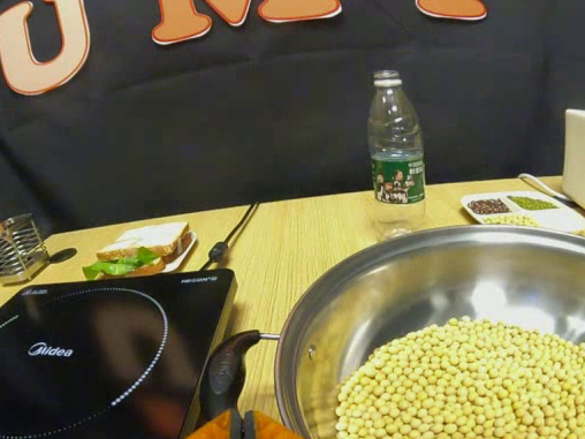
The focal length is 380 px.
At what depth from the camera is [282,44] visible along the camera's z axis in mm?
583

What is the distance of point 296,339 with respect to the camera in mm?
187

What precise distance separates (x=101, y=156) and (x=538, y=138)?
882 millimetres

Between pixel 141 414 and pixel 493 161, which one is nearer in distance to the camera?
pixel 141 414

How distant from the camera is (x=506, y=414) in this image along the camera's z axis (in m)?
0.158

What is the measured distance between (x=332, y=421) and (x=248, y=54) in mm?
619

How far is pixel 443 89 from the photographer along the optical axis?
0.608m

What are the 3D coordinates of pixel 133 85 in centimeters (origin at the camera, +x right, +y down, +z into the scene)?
(-28.0, -28.7, 59.4)

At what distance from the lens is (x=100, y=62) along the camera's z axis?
0.570 m

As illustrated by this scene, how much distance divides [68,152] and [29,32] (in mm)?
327

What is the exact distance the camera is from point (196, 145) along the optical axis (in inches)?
25.59

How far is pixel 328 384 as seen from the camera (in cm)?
19.9

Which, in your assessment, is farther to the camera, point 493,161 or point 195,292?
point 493,161

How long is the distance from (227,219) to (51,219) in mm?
463

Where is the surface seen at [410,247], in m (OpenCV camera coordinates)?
(0.087, 0.021, 0.260)

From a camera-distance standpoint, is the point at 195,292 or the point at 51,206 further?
the point at 51,206

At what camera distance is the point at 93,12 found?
20.58 inches

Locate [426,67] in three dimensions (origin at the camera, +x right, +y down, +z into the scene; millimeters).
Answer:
(253, -318, 595)

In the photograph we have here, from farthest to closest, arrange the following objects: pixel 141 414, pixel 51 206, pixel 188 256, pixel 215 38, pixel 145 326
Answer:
pixel 51 206, pixel 215 38, pixel 188 256, pixel 145 326, pixel 141 414

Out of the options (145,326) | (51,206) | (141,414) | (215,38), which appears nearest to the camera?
(141,414)

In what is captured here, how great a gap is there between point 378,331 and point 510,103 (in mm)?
630

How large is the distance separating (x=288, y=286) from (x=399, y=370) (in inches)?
6.74

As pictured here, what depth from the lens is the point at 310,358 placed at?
0.636 ft
